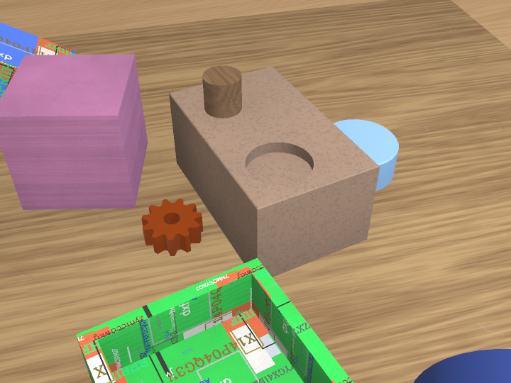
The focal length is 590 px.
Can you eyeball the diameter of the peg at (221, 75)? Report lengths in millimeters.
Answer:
20
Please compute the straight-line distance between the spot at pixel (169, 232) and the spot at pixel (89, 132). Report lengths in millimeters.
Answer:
64
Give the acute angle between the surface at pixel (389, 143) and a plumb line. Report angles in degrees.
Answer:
90
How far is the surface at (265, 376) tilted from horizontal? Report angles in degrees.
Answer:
0
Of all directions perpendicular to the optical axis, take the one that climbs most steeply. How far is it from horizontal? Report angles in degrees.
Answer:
49
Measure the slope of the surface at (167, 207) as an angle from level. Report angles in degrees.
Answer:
0
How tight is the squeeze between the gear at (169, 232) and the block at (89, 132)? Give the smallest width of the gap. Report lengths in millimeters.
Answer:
16
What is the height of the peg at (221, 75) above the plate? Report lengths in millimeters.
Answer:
20
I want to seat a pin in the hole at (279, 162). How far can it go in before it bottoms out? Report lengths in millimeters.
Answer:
6
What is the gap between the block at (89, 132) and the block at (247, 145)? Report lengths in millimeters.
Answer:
20
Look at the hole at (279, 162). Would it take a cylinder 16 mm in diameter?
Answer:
yes
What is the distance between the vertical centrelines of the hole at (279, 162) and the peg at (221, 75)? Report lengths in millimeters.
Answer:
55
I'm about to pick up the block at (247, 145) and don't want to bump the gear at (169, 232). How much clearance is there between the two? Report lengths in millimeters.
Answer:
9
